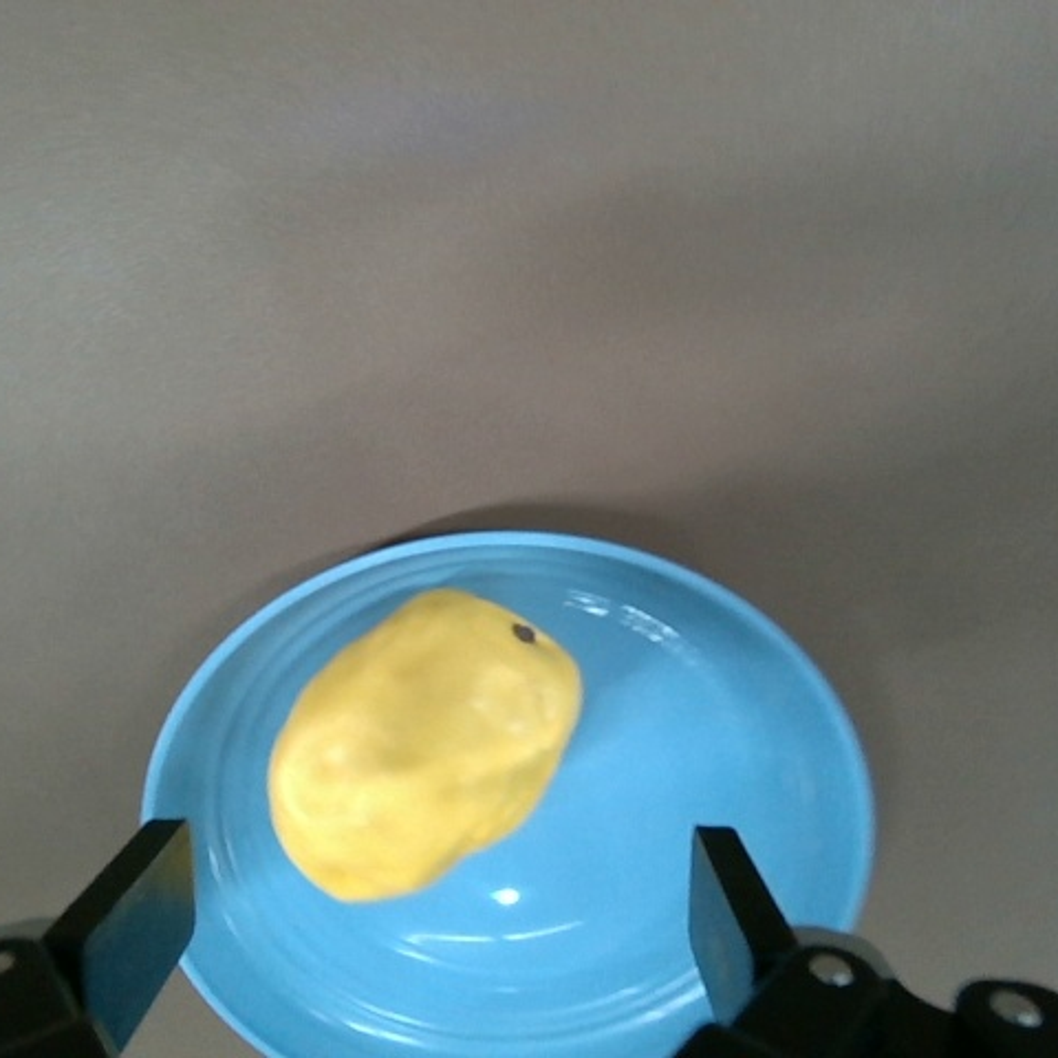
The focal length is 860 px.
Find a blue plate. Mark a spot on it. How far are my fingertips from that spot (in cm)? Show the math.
Where the fingertips would meet: at (449, 843), depth ≈ 16.4 cm
Blue plate: at (547, 948), depth ≈ 26.1 cm
Ahead = object depth - fingertip depth = 26.1 - 16.4 = 9.7 cm
Right of the fingertips ≈ 2.4 cm
Down from the fingertips ≈ 6.8 cm
Distance = √(ahead² + right² + down²) = √(9.7² + 2.4² + 6.8²) = 12.1 cm
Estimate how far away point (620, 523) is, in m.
0.221
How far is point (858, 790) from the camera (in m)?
0.228
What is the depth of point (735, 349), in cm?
20.7
